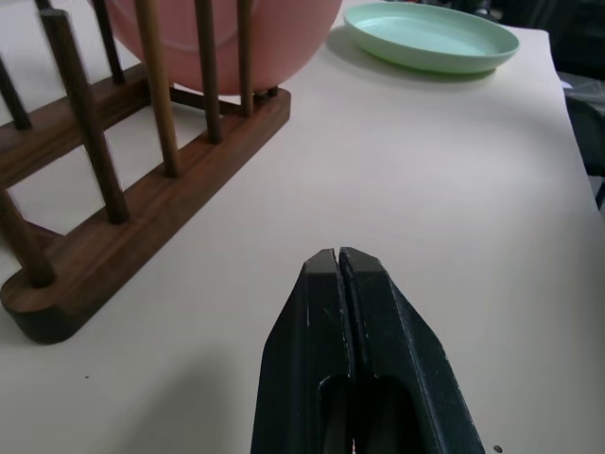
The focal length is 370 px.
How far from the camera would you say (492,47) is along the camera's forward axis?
0.428 m

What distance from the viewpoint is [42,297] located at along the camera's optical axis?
13.2 centimetres

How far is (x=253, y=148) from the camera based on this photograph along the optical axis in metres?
0.239

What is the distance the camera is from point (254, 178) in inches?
8.77

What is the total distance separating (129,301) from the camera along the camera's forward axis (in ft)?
0.502

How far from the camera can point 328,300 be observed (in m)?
0.071

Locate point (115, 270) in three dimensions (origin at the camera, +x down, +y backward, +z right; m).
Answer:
(0.017, -0.153, -0.077)

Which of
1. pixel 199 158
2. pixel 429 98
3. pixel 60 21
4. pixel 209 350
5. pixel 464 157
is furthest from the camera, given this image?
pixel 429 98

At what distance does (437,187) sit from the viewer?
23.0 cm

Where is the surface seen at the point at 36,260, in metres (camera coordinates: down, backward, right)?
(0.012, -0.130, -0.093)

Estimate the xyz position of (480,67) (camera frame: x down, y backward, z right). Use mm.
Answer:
(-156, -360, 174)

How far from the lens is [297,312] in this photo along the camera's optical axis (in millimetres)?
70

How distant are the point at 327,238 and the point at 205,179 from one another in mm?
72

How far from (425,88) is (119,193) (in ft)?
0.960

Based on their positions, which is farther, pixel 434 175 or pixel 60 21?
pixel 434 175

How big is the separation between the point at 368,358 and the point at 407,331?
0.033ft

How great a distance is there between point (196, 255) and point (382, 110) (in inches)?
7.98

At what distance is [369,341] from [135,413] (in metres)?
0.097

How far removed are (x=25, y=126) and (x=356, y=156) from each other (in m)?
0.199

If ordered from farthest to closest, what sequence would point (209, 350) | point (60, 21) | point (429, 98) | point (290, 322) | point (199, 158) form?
point (429, 98)
point (199, 158)
point (209, 350)
point (60, 21)
point (290, 322)

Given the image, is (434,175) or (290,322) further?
(434,175)

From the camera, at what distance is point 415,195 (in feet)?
0.730

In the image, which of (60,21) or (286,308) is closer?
(286,308)
